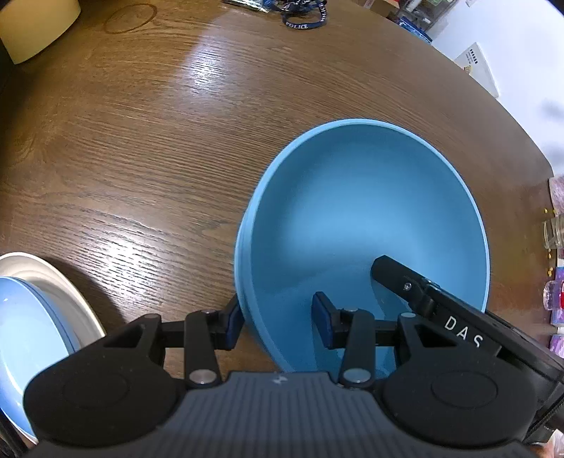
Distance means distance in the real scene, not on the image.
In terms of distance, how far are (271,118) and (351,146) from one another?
11.9cm

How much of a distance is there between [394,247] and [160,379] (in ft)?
0.538

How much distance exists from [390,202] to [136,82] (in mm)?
258

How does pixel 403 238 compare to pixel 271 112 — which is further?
pixel 271 112

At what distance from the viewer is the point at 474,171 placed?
29.7cm

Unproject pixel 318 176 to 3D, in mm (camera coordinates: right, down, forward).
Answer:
(22, -34, 148)

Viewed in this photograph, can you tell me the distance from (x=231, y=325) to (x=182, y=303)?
104mm

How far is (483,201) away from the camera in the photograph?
0.292m

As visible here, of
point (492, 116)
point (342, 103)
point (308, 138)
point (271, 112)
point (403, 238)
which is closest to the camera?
point (308, 138)

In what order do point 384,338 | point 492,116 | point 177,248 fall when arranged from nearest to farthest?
point 384,338
point 177,248
point 492,116

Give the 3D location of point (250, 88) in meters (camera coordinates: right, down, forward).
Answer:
(-0.030, -0.145, 0.230)

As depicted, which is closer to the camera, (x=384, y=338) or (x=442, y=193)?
(x=384, y=338)

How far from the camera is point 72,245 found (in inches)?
6.70

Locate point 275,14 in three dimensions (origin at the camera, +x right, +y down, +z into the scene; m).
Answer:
(-0.007, -0.294, 0.259)

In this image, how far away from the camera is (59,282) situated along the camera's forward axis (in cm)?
14.2

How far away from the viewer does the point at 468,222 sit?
0.440ft

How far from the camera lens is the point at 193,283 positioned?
192mm

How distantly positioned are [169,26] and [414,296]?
1.203 ft

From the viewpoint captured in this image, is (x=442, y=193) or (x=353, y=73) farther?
(x=353, y=73)

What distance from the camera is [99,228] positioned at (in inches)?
7.05

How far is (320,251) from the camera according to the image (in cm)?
16.1

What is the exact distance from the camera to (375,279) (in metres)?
0.166

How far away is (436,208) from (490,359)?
11.9 cm
